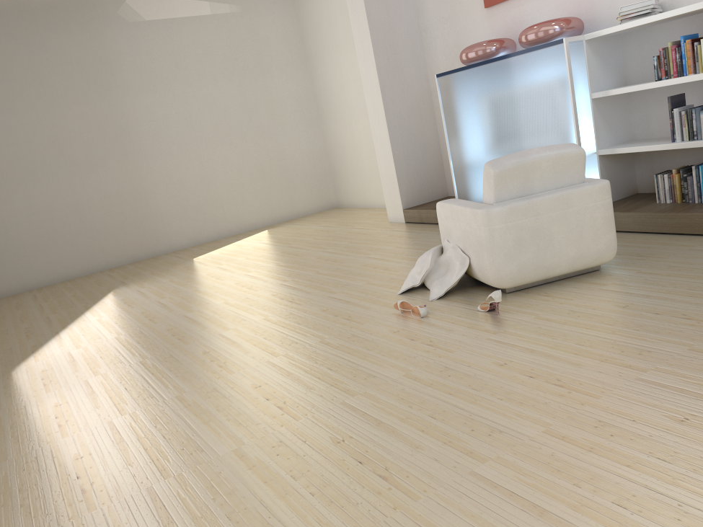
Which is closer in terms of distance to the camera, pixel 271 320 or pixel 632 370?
pixel 632 370

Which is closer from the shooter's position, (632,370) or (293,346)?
(632,370)

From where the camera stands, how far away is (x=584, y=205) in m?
3.94

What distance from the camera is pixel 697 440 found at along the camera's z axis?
2.09 metres

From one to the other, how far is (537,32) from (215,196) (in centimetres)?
557

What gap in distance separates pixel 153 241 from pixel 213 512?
7324mm

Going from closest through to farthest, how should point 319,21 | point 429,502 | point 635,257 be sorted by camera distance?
point 429,502, point 635,257, point 319,21

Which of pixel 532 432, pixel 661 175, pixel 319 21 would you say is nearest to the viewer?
pixel 532 432

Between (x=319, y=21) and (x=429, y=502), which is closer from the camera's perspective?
(x=429, y=502)

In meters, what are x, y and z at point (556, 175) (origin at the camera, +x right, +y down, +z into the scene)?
(1.29, -0.55, 3.99)

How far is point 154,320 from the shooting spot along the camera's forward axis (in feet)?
17.4

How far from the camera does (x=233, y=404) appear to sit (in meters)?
3.20

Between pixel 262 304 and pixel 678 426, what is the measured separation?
3445 mm

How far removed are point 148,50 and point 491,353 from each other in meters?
7.50

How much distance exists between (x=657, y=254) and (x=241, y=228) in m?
6.67

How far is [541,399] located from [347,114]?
24.2 ft

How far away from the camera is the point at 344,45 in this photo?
29.5 feet

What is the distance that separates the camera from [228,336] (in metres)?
4.41

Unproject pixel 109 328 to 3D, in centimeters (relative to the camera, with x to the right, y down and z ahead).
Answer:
(-202, 54, 536)

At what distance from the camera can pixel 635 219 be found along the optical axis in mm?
4874

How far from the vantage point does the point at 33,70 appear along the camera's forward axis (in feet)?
26.9

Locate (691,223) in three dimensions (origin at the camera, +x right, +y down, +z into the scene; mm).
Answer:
(2400, -280, 4497)

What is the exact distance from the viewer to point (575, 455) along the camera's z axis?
7.06ft
